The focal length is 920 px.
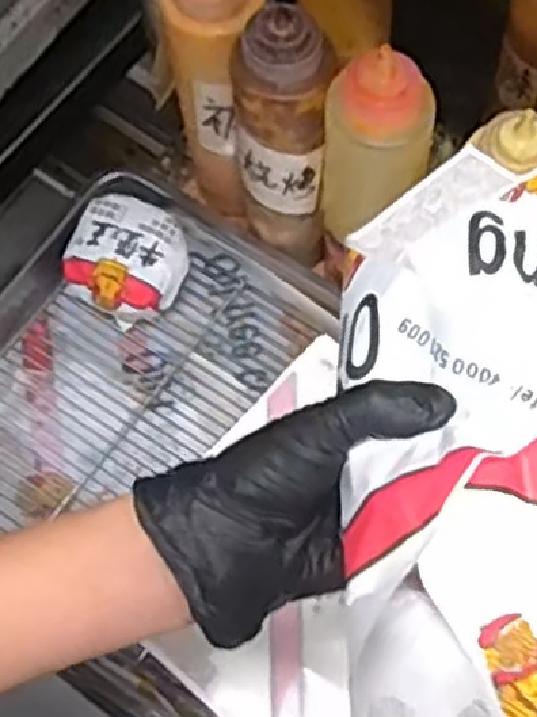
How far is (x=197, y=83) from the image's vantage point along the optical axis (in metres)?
0.767

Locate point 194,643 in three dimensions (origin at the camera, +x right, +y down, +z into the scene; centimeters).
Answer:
(-5.9, 22.8, 72.2)

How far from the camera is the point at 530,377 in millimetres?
333

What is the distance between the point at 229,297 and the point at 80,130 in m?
0.224

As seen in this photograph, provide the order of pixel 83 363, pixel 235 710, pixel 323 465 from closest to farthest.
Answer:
1. pixel 323 465
2. pixel 235 710
3. pixel 83 363

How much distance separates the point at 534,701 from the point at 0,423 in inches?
24.98

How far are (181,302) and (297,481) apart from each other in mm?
528

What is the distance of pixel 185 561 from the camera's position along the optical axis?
0.359 meters

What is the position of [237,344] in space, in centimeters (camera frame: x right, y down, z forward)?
(-2.5, -0.9, 85.2)

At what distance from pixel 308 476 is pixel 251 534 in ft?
0.105

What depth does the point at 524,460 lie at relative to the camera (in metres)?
0.313

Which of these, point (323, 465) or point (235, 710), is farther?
point (235, 710)

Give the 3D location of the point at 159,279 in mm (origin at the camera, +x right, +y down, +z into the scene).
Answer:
(-88, -61, 809)

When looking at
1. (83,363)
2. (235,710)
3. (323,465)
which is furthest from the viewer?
(83,363)

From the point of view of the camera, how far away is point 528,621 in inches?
12.16

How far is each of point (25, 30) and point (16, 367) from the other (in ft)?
0.938

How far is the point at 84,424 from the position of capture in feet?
2.721

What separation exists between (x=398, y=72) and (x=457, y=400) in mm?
365

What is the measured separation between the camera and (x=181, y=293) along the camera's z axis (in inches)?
34.30

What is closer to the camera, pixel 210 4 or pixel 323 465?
pixel 323 465

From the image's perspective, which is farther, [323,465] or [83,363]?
[83,363]

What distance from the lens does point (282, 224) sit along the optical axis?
821 millimetres

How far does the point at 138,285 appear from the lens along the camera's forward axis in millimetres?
808
